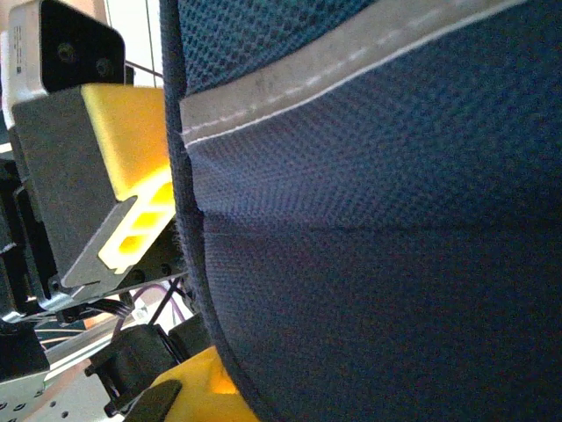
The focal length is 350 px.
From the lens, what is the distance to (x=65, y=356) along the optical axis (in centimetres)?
61.4

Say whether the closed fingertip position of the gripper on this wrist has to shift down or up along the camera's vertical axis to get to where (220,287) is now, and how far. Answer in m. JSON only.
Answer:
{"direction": "up", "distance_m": 0.020}

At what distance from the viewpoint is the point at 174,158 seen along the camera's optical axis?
0.069 meters

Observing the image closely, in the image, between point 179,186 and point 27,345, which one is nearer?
point 179,186

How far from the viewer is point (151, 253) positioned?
0.160m

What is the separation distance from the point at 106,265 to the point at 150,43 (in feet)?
1.093

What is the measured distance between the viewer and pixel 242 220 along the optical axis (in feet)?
0.217

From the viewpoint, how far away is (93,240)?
9.7cm

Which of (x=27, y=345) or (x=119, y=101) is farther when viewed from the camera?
(x=27, y=345)

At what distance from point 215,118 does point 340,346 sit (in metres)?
0.044

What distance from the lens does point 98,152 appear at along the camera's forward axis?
94mm

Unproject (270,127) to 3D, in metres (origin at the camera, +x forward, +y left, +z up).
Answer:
(0.057, 0.002, 0.014)

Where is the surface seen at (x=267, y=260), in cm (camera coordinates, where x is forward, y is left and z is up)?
(6.3, 0.2, -0.8)

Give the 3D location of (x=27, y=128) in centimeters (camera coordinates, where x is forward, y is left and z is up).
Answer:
(10.6, 7.8, 2.6)

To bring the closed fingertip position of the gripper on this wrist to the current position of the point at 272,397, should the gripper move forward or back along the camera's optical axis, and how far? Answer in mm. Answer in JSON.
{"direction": "back", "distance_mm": 35}

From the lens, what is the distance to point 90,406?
330 mm

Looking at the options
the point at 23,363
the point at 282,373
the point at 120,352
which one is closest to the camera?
the point at 282,373

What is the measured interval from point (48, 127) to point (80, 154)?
1.6cm

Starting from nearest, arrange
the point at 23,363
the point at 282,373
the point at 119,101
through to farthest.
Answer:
1. the point at 282,373
2. the point at 119,101
3. the point at 23,363

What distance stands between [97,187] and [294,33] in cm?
7.1

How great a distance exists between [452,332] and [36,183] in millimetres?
118

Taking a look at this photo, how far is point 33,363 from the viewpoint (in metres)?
0.203

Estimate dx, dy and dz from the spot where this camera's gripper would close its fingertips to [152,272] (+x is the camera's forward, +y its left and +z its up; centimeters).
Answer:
(6.2, 5.9, 0.8)

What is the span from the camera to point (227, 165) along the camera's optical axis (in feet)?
0.210

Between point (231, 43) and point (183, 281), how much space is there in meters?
0.458

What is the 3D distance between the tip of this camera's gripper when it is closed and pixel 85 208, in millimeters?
68

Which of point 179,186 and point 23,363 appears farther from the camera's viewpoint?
point 23,363
